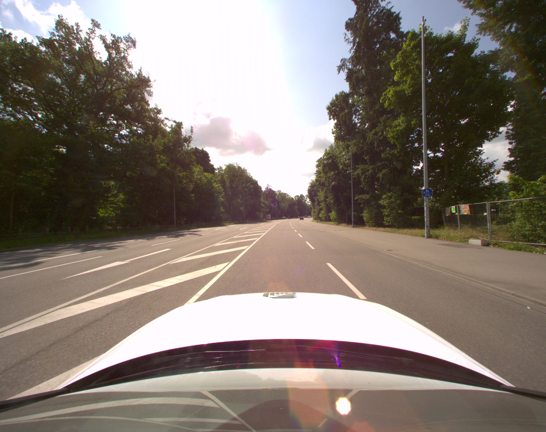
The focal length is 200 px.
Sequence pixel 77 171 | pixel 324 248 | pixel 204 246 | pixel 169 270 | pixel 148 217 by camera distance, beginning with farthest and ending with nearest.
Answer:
pixel 148 217 > pixel 77 171 > pixel 204 246 > pixel 324 248 > pixel 169 270

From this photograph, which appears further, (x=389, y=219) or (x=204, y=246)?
(x=389, y=219)

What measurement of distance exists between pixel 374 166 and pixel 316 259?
19137 millimetres

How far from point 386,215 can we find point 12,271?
26143 mm

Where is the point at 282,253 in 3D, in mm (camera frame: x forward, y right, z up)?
(8712, 235, -1613)

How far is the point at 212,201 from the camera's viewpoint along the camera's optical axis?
41410 mm

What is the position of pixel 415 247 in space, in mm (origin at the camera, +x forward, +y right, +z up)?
(9617, 6552, -1513)

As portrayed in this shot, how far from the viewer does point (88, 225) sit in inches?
843

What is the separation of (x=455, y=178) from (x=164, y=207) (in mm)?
49648

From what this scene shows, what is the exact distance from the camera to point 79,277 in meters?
5.27

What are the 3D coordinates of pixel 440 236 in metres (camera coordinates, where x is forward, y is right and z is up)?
(12.30, 9.89, -1.31)

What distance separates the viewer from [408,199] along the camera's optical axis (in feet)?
75.7

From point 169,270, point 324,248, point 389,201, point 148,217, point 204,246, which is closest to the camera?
point 169,270

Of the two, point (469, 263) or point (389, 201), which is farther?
point (389, 201)

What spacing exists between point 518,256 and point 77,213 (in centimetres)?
3110

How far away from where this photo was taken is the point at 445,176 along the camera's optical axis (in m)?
16.8

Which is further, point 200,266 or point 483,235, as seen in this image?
point 483,235

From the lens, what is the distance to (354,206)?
100ft

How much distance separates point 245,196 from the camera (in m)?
68.9

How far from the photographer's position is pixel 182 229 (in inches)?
1125

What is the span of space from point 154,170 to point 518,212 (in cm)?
2732

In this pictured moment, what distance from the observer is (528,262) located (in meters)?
6.25

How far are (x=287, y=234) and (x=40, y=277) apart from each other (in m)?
14.2
